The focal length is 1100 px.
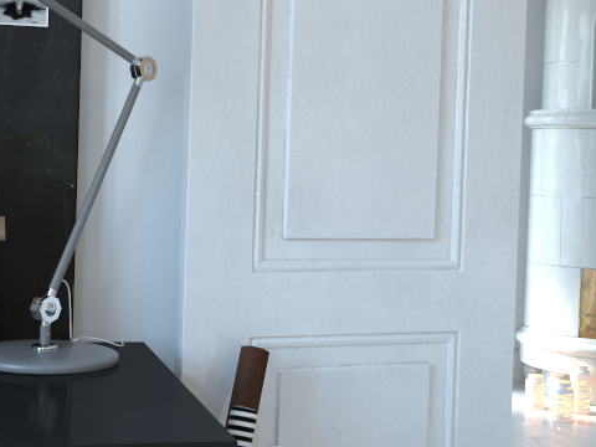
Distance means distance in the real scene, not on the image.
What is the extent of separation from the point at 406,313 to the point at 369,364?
4.5 inches

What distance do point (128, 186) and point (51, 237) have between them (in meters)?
0.18

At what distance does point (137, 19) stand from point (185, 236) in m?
0.42

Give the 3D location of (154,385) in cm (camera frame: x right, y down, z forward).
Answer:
(-20, 22, 151)

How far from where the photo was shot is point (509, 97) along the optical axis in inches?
82.2

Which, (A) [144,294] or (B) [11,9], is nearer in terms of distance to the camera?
(B) [11,9]

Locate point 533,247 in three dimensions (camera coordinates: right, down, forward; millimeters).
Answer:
(1102, 111, 5331)

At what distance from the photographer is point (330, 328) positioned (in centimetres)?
195

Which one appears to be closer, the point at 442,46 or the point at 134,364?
the point at 134,364

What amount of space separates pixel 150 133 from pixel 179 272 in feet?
0.93

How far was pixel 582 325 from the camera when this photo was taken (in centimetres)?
512

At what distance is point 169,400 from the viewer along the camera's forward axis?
56.2 inches

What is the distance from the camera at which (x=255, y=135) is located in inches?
73.4

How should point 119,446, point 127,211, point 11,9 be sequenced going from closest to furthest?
point 119,446 → point 11,9 → point 127,211

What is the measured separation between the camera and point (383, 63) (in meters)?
1.96

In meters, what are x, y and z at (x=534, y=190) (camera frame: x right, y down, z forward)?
(1.11, -0.16, 5.32)

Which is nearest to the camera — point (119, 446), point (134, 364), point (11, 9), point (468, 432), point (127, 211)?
point (119, 446)

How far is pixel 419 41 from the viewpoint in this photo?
6.54ft

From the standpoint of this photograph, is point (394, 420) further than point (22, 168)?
Yes

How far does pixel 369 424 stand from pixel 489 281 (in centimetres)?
35

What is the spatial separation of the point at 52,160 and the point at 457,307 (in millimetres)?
785

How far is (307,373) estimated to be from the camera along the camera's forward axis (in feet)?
6.36

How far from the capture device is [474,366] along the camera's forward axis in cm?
209
